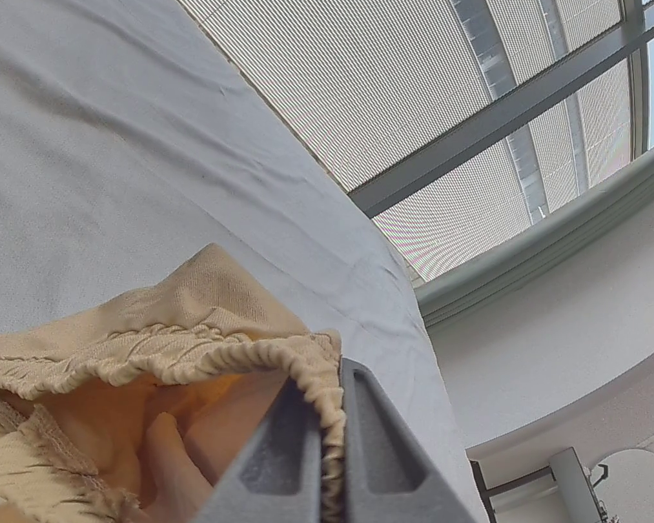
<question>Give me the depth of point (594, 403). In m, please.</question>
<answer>Roughly 1.74 m.</answer>
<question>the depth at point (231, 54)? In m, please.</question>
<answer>The camera is 1.00 m from point (231, 54).</answer>
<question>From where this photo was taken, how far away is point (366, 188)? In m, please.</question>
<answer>1.53 m.</answer>
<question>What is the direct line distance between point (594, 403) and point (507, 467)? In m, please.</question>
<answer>I'd say 0.71 m.</answer>
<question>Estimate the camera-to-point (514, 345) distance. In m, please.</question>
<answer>Looks like 1.87 m.</answer>
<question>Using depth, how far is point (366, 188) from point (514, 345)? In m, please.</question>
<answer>It's about 1.32 m.</answer>
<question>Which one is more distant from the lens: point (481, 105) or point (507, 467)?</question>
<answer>Point (507, 467) is the more distant one.</answer>
